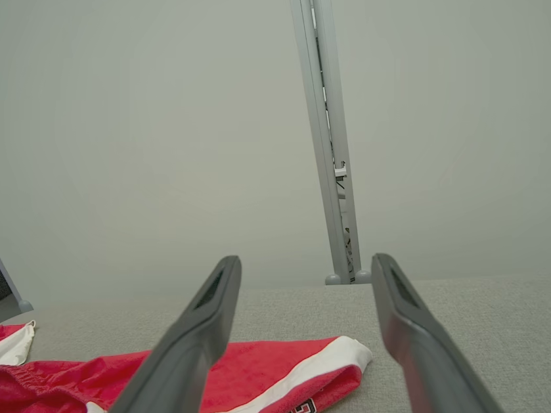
Q: Distance of the spot at pixel (x=44, y=376) from the lens? Round it. Reply in plain English.
A: The range from the camera to the spot at pixel (x=44, y=376) is 32 cm.
Q: Who's farther from the camera here, the spot at pixel (x=42, y=161) or the spot at pixel (x=470, y=123)? Reply in plain English.
A: Comparing the spot at pixel (x=470, y=123) and the spot at pixel (x=42, y=161), the more distant object is the spot at pixel (x=42, y=161).
Q: Give the depth of the spot at pixel (x=321, y=31) relative to the camera. Round it. Reply in plain English.
A: The spot at pixel (x=321, y=31) is at a depth of 61 cm.
Q: How distant is the spot at pixel (x=315, y=312) from the spot at pixel (x=470, y=123)? Round it. Reply in plain English.
A: The estimated distance from the spot at pixel (x=315, y=312) to the spot at pixel (x=470, y=123) is 48 cm.
Q: Please tell me the depth of the spot at pixel (x=488, y=325) as seen from the camera. Round it. Reply in plain English.
A: The z-distance from the camera to the spot at pixel (x=488, y=325) is 32 cm.
Q: Taking the spot at pixel (x=186, y=395) as the closer one, how much farther is the spot at pixel (x=315, y=312)? Round it. Reply in plain English.
A: The range offset of the spot at pixel (x=315, y=312) beyond the spot at pixel (x=186, y=395) is 33 cm.
